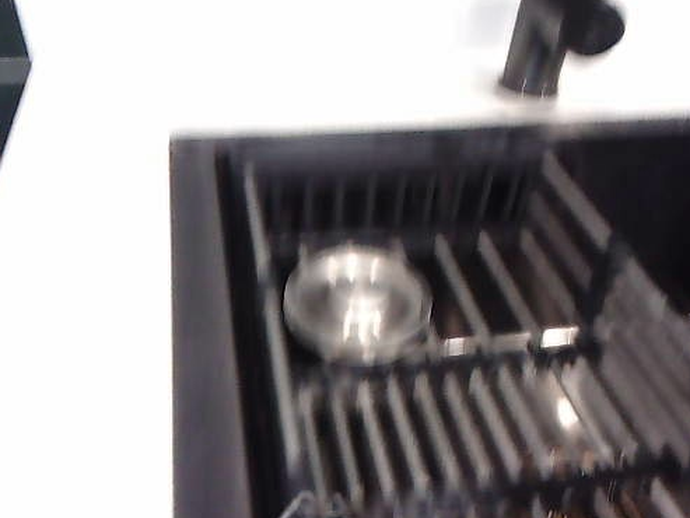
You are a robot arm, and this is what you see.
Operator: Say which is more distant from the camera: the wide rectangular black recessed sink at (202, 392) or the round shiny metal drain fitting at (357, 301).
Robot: round shiny metal drain fitting
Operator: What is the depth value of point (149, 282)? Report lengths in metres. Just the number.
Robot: 0.294
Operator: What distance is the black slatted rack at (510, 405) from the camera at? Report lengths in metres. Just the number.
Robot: 0.336
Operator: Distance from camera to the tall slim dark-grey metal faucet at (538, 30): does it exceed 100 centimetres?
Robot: nope
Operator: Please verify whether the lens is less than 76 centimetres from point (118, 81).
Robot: yep
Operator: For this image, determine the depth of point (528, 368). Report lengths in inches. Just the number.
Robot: 13.9
